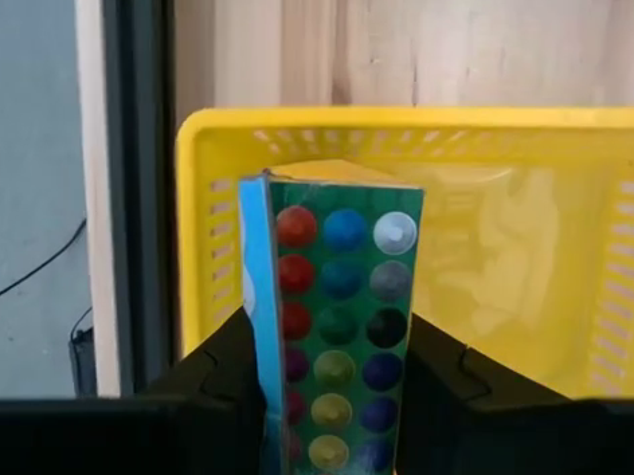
Which one is closer to the lens, the point at (120, 109) or the point at (339, 421), in this image? Answer in a sentence. Answer: The point at (339, 421) is nearer.
i need the depth for the point at (14, 259)
In cm, please. Roughly is fine. Answer in a sentence. Answer: The depth is 108 cm.
Now find how far the point at (254, 73) is from the point at (120, 109). In cm, please. Roughly is fine. Tell me briefly. Answer: Roughly 5 cm in a straight line.
